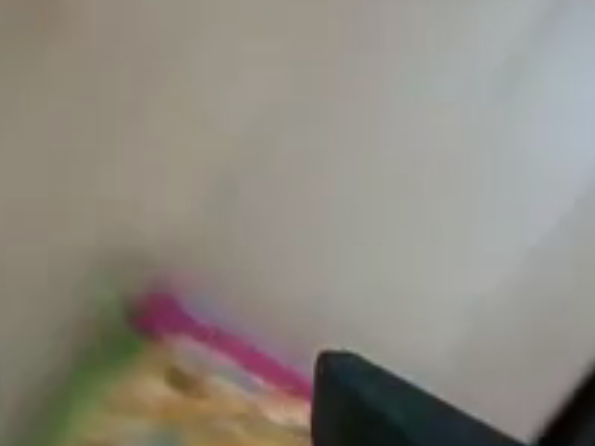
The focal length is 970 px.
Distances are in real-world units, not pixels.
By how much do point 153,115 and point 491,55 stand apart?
9.2 cm

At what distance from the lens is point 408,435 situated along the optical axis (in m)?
0.09

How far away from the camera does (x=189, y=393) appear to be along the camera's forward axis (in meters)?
0.23

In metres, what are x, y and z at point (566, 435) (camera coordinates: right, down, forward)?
(0.083, 0.068, 0.340)

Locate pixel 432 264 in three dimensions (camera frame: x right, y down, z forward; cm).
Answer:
(3.5, 1.2, 28.8)

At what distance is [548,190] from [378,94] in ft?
0.22

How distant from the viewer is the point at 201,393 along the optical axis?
0.751 feet

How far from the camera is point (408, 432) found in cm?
8.8

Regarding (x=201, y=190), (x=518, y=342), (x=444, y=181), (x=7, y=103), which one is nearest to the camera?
(x=7, y=103)

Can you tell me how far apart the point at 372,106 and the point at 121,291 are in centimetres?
7.9

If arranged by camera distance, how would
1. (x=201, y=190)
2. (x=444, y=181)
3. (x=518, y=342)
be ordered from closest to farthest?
(x=201, y=190)
(x=444, y=181)
(x=518, y=342)

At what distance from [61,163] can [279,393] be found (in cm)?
7.6

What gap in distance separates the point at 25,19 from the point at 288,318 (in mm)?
112

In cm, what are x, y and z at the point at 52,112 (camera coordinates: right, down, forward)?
(-5.6, -2.6, 21.8)

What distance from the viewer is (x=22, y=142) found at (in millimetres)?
218

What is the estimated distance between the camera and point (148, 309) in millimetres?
236

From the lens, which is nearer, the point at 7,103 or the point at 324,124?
the point at 7,103

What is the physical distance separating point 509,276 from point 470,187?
1.38 inches

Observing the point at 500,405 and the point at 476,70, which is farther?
the point at 500,405

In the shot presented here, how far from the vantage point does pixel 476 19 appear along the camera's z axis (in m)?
0.26

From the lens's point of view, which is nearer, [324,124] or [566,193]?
[324,124]

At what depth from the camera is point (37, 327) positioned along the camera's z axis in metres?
0.24

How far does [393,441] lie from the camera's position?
88mm
